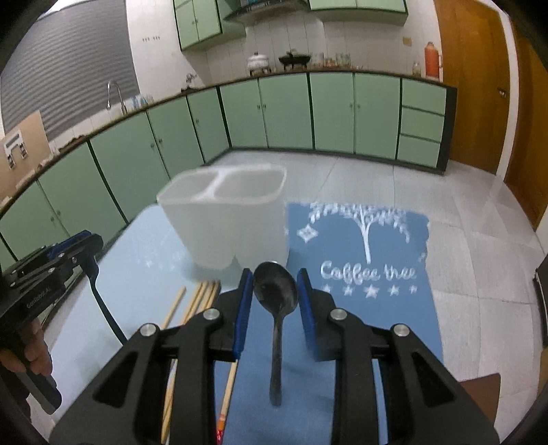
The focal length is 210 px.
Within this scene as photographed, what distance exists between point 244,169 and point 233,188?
28 millimetres

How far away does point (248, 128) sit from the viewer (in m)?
1.929

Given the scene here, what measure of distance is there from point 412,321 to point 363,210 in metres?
0.210

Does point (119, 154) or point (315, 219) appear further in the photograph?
point (119, 154)

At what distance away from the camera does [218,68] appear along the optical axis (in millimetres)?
2063

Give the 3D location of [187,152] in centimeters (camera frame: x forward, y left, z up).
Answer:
(163.0, 75.8, 61.6)

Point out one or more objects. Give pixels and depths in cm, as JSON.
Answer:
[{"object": "metal spoon", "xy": [276, 301], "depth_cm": 11.4}]

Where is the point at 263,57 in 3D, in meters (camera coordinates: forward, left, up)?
(1.572, 0.115, 1.625)

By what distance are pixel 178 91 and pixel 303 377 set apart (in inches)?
102.70

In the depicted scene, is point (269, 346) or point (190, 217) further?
point (190, 217)

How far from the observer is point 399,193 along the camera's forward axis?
121.6cm

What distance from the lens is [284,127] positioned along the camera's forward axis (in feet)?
5.783

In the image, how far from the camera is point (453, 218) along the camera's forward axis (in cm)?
96.1

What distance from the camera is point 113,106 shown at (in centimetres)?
123.8

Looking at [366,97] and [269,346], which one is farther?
[366,97]

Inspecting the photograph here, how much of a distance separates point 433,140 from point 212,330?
71.78 inches

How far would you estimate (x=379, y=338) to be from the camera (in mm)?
63

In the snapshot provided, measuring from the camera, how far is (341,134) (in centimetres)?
157.2
